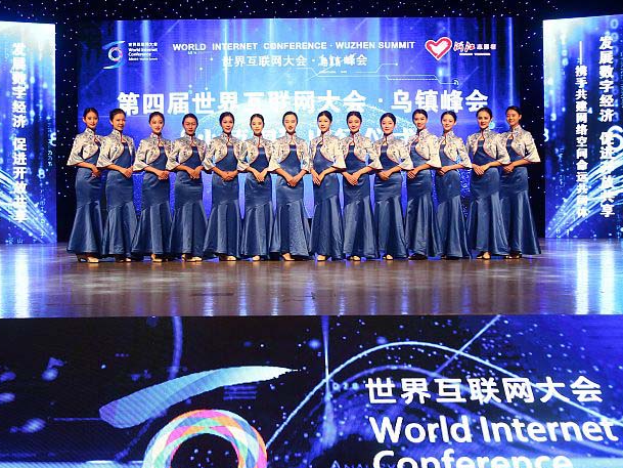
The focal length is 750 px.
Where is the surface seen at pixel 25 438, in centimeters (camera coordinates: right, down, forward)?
(-94, 67, 245)

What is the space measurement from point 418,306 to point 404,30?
6182 mm

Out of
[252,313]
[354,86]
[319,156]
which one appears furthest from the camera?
[354,86]

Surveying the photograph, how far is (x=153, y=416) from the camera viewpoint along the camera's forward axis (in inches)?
99.1

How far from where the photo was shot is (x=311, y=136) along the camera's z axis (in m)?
8.95

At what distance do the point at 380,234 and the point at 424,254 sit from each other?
0.46m

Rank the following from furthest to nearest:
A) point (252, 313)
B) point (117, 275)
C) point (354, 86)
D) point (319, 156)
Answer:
1. point (354, 86)
2. point (319, 156)
3. point (117, 275)
4. point (252, 313)

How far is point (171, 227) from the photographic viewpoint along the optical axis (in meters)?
7.27

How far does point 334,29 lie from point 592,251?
13.0 feet

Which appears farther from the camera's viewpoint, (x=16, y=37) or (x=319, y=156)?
(x=16, y=37)

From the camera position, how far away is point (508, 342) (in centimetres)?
282

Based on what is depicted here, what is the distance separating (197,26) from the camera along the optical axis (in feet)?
29.6

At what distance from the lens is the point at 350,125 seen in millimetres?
6976

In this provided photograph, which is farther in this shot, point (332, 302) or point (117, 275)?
point (117, 275)

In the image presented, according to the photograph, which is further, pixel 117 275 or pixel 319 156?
pixel 319 156

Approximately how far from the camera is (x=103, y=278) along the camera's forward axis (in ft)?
17.3

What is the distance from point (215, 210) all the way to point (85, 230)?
4.02 ft

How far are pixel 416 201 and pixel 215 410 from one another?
16.1 ft

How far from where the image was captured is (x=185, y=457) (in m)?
2.45

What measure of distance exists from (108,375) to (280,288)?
1.95 m

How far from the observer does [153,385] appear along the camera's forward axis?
8.58 ft

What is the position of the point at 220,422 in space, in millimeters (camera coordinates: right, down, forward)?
(-306, 632, 2525)

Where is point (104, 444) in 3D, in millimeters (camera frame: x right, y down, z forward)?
(-675, 687, 2449)
